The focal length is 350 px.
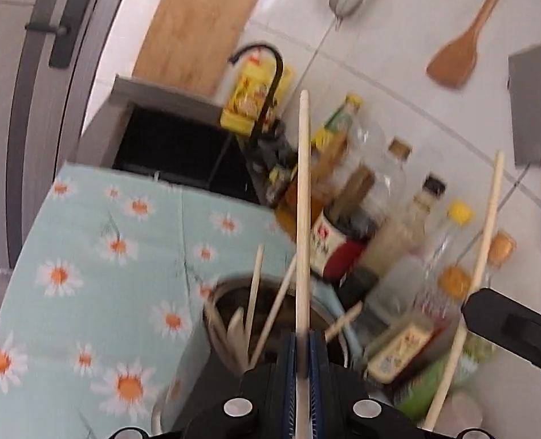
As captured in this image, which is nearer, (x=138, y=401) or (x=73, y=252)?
(x=138, y=401)

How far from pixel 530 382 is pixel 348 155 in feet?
1.498

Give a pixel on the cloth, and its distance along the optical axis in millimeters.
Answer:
[86, 270], 386 millimeters

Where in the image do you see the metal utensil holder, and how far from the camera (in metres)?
[220,304], 0.223 metres

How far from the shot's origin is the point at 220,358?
0.180m

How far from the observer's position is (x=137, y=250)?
0.454 metres

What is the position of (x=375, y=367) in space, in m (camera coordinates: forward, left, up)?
(0.388, -0.126, -0.180)

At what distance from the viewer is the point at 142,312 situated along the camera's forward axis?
0.376m

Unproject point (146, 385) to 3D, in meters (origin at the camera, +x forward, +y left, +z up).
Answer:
(0.302, 0.126, -0.159)

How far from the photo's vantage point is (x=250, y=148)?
96.9cm

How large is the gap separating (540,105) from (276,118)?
0.754 metres

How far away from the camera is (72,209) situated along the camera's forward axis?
45.8cm

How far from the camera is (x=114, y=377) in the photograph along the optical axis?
0.965ft

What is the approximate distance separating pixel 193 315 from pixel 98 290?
11.9cm

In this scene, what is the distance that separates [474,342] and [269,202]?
0.494m

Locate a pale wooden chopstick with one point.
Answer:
(303, 236)

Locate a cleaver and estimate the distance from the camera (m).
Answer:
[540,122], 0.342 m

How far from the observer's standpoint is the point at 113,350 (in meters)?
0.318

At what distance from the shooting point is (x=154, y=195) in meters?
0.579

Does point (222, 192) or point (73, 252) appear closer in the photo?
point (73, 252)

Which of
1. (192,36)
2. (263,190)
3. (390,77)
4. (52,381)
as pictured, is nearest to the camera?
(52,381)
